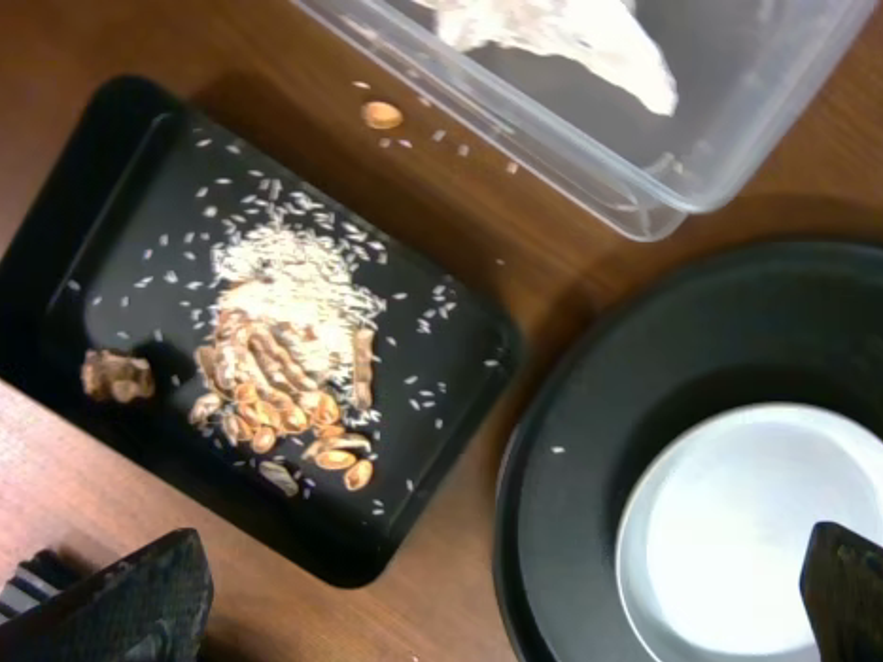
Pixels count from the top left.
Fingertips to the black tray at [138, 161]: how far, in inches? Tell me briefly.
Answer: Around 14.9 inches to the black tray at [138, 161].
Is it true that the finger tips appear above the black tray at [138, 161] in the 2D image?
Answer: No.
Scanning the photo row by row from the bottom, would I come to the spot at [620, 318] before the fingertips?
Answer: No.
